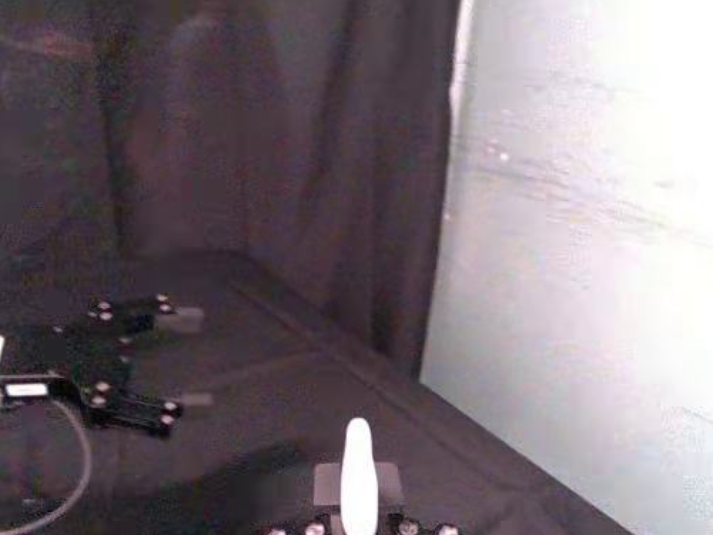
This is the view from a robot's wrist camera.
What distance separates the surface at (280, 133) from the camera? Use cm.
82.8 cm.
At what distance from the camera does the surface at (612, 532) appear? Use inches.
16.3 in.
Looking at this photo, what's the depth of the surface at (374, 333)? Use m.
0.976 m.
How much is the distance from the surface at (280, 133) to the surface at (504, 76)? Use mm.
327 mm.
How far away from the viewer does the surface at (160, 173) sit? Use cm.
78.9 cm.
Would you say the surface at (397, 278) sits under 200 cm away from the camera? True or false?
True.
